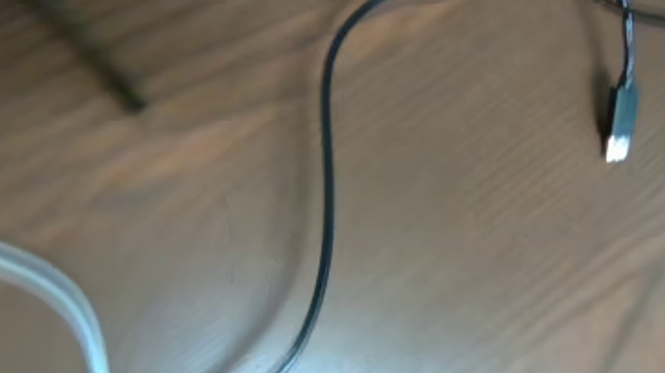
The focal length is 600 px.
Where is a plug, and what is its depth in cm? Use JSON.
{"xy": [625, 94], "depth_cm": 32.0}
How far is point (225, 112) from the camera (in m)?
0.266
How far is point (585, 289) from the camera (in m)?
0.321
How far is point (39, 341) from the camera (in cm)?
24.2
